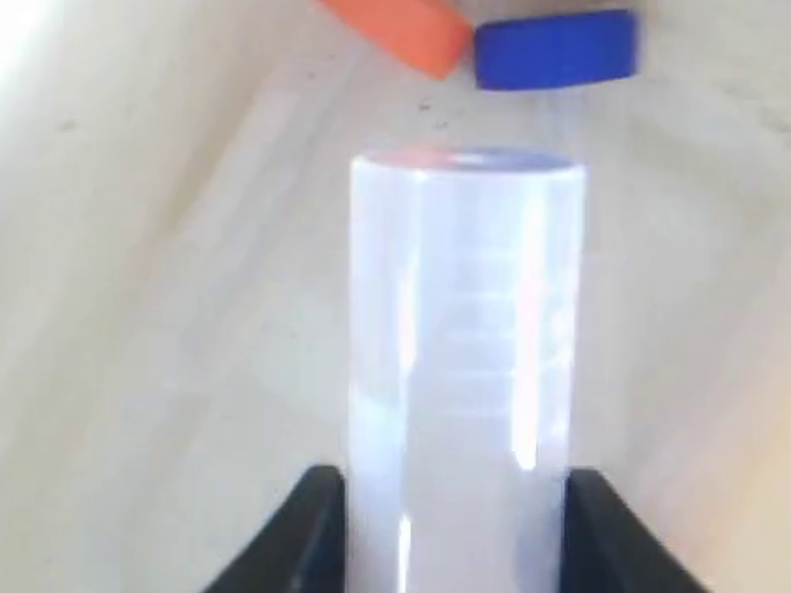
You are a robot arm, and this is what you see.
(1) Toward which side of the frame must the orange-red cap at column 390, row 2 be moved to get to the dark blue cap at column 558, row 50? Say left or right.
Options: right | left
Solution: right
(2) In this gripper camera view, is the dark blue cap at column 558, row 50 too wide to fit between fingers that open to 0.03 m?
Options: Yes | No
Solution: No
